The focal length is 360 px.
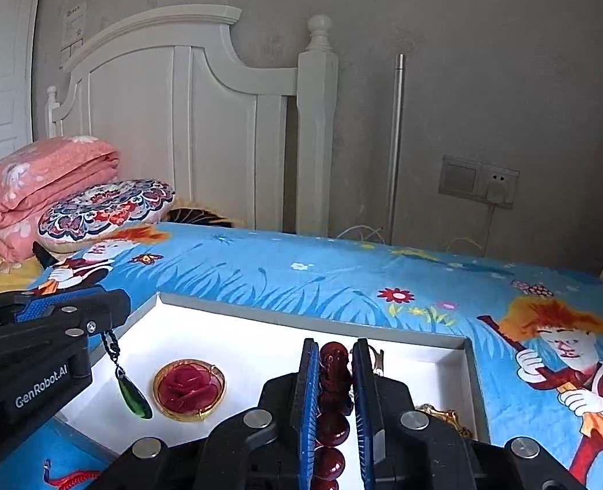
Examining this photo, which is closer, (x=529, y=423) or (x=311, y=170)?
(x=529, y=423)

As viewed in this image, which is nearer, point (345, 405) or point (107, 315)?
point (345, 405)

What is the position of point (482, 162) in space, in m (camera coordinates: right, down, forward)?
(0.392, -0.186, 0.695)

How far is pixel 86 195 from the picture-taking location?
0.835m

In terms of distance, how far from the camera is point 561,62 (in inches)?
20.95

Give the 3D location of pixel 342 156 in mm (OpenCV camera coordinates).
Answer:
(97, -216, 847)

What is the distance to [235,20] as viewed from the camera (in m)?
0.834

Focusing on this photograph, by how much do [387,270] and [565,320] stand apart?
0.778 ft

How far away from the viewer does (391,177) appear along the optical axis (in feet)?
2.363

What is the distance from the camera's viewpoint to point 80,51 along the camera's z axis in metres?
1.116

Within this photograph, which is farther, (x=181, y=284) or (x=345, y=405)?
(x=181, y=284)

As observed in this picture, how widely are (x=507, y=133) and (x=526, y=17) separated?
28.1cm

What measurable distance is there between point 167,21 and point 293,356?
3.493 feet

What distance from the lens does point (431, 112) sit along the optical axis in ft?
2.342

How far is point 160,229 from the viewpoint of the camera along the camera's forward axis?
552mm

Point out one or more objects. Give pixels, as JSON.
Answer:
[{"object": "pendant cord", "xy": [112, 346]}]

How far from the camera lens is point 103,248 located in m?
0.482

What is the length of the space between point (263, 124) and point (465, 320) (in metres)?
0.707
